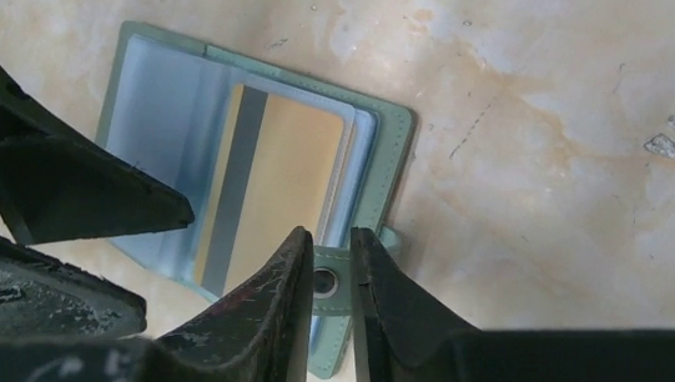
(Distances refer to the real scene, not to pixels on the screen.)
Tell me how far it is between the point at (504, 302) and the point at (537, 112). distance from the point at (504, 302) to the point at (537, 112) is roughly 5.9 cm
If you stretched a string from the point at (212, 140) straight to the point at (119, 141), how long would it be? The direct distance between the point at (212, 140) and the point at (119, 141) works out to 6.0 cm.
The point at (101, 130) further away than the point at (212, 140)? Answer yes or no. Yes
Measure how far the point at (131, 79) and the point at (151, 50) are from each other. Straight-line distance, the point at (131, 79) to the point at (151, 50): 1.8 cm.
What is the depth separation between the point at (504, 302) and the point at (151, 50), the farther of the two? The depth of the point at (151, 50) exceeds that of the point at (504, 302) by 6.8 cm.
For this photo, is the point at (537, 112) or the point at (131, 79) closer to the camera? In this photo, of the point at (537, 112) and the point at (131, 79), the one closer to the camera is the point at (537, 112).
So how far away from us is the point at (119, 141) in this picture? In this image, the depth of the point at (119, 141) is roughly 25.2 cm.
